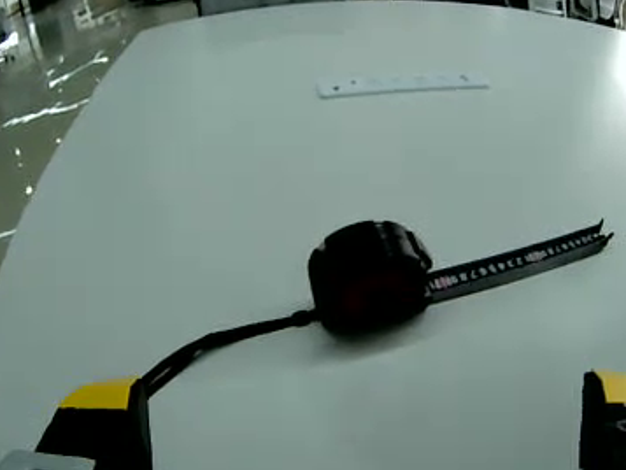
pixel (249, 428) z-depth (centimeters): 24.1
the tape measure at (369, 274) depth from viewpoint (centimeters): 23.6
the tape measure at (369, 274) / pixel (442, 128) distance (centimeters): 30.7
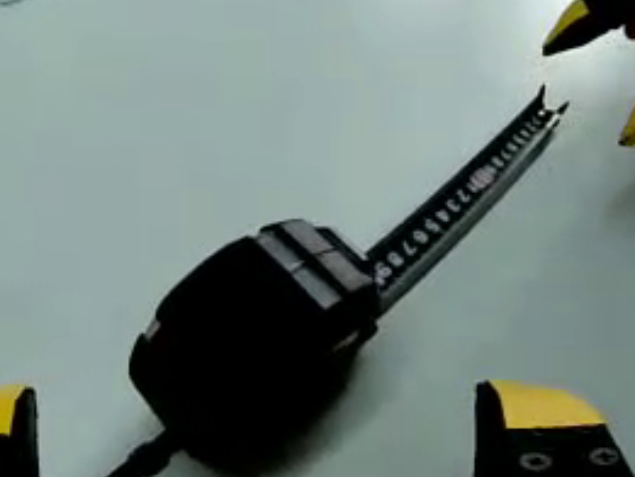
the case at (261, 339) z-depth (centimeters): 13.7
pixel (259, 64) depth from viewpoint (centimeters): 32.4
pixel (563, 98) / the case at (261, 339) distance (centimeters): 33.3
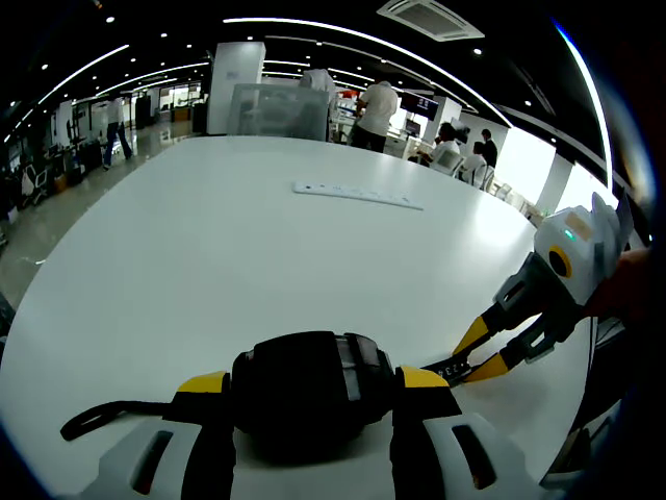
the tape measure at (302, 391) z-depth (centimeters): 7.0
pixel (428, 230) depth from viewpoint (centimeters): 38.2
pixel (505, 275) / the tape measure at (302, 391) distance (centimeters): 46.7
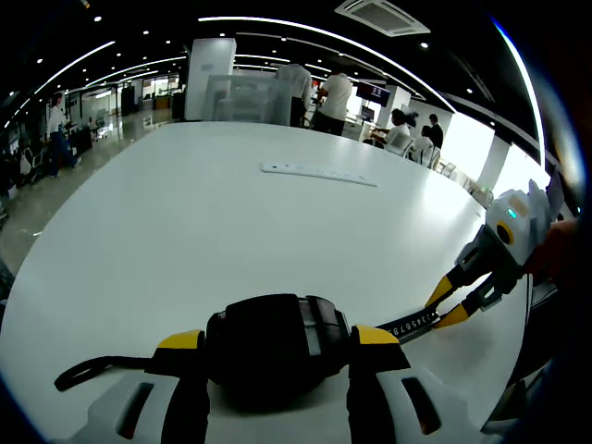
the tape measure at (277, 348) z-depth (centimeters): 6.9
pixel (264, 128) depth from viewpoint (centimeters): 71.3
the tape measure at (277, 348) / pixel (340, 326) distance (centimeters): 3.7
